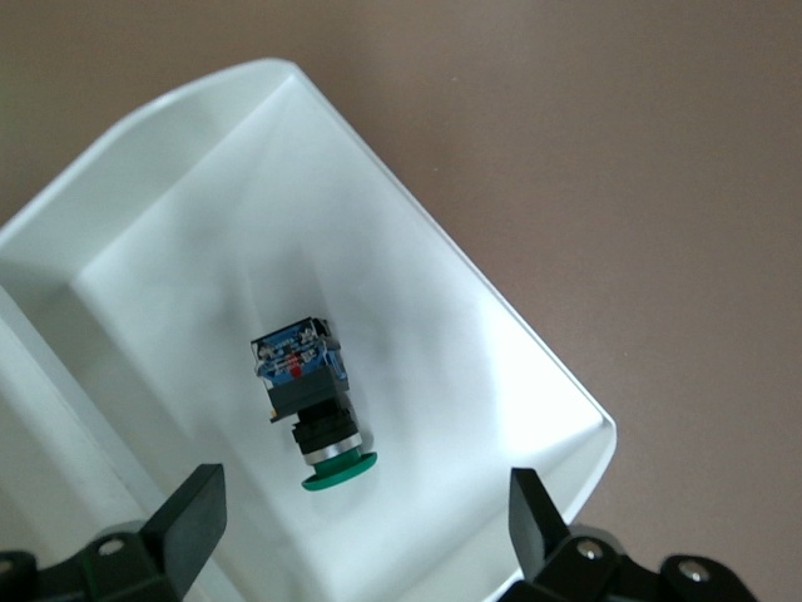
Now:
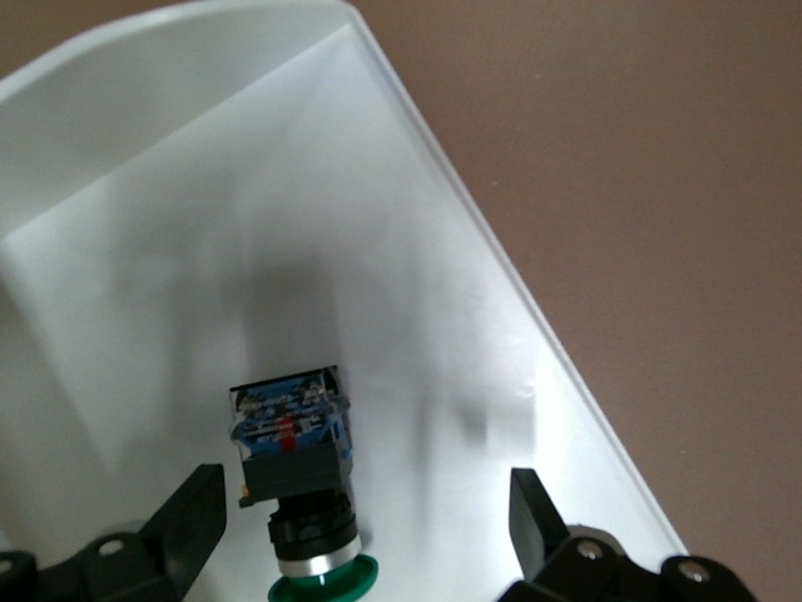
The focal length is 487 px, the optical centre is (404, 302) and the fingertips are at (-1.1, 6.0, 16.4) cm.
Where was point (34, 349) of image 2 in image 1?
[112, 345]
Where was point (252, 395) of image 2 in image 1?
[266, 343]
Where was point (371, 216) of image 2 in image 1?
[333, 208]
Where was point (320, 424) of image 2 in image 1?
[315, 354]
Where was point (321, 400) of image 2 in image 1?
[314, 338]
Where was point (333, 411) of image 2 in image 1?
[323, 345]
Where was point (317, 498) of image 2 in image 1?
[323, 407]
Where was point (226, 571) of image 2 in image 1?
[268, 473]
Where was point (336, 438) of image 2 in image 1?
[329, 363]
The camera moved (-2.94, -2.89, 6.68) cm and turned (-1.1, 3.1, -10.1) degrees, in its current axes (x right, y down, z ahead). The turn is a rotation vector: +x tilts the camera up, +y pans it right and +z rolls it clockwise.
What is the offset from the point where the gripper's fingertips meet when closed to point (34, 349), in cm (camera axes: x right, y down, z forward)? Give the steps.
In image 1: (112, 345)
Lens distortion: small
Corrected for the turn = (112, 345) rotated by (1.1, -3.1, 10.1) degrees = (73, 281)
Parallax in y = 281 − 349 = -68 px
Pixels from centre = 281 − 302 = -21 px
Depth = (focal length × move down − pixels from centre × move ahead) ÷ parallax = (487 × (-2.89) − (-21) × 6.68) ÷ (-68) = (-1407.43 − (-140.28)) ÷ (-68) = -1267.15 ÷ (-68) = 18.6 cm
Right of the camera ≈ -14.3 cm
Down from the camera ≈ 1.8 cm
From the fingertips = (right, down, depth) − fingertips = (-14.3, 1.8, 18.6) − (-1.1, 6.0, 16.4) = (-13.2, -4.2, 2.2) cm
Would closing now pinch that exact spot? no
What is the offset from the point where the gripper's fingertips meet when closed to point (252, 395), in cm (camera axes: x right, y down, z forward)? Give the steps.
In image 1: (266, 343)
Lens distortion: small
Corrected for the turn = (266, 343) rotated by (1.1, -3.1, 10.1) degrees = (233, 307)
Parallax in y = 307 − 395 = -88 px
Pixels from centre = 307 − 302 = 5 px
Depth = (focal length × move down − pixels from centre × move ahead) ÷ parallax = (487 × (-2.89) − 5 × 6.68) ÷ (-88) = (-1407.43 − 33.4) ÷ (-88) = -1440.83 ÷ (-88) = 16.4 cm
Right of the camera = (x − centre x) × depth ÷ focal length = (252 − 404) × 16.4 ÷ 487 = -5.1 cm
Down from the camera = (y − centre y) × depth ÷ focal length = (395 − 302) × 16.4 ÷ 487 = 3.1 cm
From the fingertips = (right, down, depth) − fingertips = (-5.1, 3.1, 16.4) − (-1.1, 6.0, 16.4) = (-4.0, -2.9, 0.0) cm
Would closing now pinch that exact spot? no
